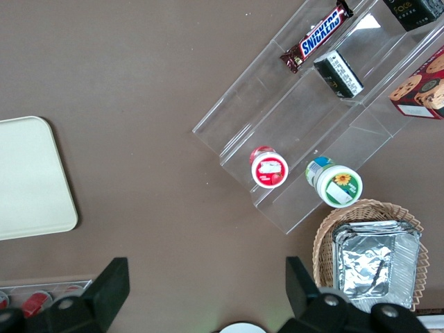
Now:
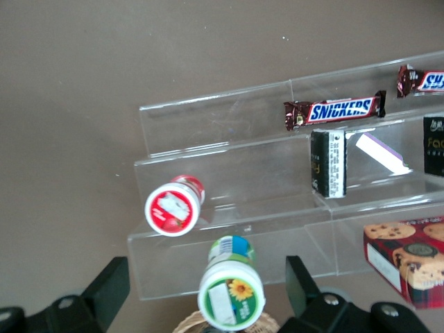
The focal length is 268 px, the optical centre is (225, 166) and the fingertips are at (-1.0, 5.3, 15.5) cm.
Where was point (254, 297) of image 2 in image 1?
[352, 177]
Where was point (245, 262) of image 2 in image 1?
[333, 165]
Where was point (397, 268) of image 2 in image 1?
[422, 106]
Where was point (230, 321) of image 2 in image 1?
[349, 198]
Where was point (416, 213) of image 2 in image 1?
[417, 63]
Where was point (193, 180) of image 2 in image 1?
[264, 147]
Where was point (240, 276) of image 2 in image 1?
[337, 172]
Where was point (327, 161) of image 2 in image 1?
[338, 75]
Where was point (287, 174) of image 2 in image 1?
[316, 101]
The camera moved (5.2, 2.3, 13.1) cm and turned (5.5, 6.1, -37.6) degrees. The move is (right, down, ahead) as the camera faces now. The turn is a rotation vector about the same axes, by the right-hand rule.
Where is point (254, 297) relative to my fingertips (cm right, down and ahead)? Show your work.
Same point in image 1: (352, 177)
Lens distortion: small
Corrected for the turn = (352, 177) rotated by (-5.5, -6.1, 37.6) degrees = (283, 266)
Parallax in y = 266 − 297 = -31 px
Pixels from centre = 266 − 166 = 100 px
Depth = (focal length × move down − pixels from centre × move ahead) / parallax = (268 × 2.3 − 100 × 13.1) / (-31) = (616.4 − 1310) / (-31) = -693.6 / (-31) = 22.4 cm
Right of the camera = (x − centre x) × depth / focal length = (254 − 225) × 22.4 / 268 = 2.4 cm
Down from the camera = (y − centre y) × depth / focal length = (297 − 166) × 22.4 / 268 = 10.9 cm
Offset = (right, down, depth) − fingertips = (2.4, 10.9, 22.4) − (-1.0, 5.3, 15.5) = (3.4, 5.6, 6.9) cm
Would the fingertips close on that exact spot? no
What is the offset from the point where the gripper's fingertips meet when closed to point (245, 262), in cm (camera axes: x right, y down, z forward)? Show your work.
Same point in image 1: (333, 165)
Lens distortion: small
Corrected for the turn = (333, 165) rotated by (-5.5, -6.1, 37.6) degrees = (275, 245)
Parallax in x = 275 − 245 = 30 px
Pixels from centre = 275 − 225 = 50 px
Depth = (focal length × move right − pixels from centre × move ahead) / parallax = (268 × 5.2 − 50 × 13.1) / 30 = (1393.6 − 655) / 30 = 738.6 / 30 = 24.6 cm
Right of the camera = (x − centre x) × depth / focal length = (245 − 225) × 24.6 / 268 = 1.8 cm
Down from the camera = (y − centre y) × depth / focal length = (262 − 166) × 24.6 / 268 = 8.8 cm
Offset = (right, down, depth) − fingertips = (1.8, 8.8, 24.6) − (-1.0, 5.3, 15.5) = (2.8, 3.5, 9.1) cm
Would the fingertips close on that exact spot? no
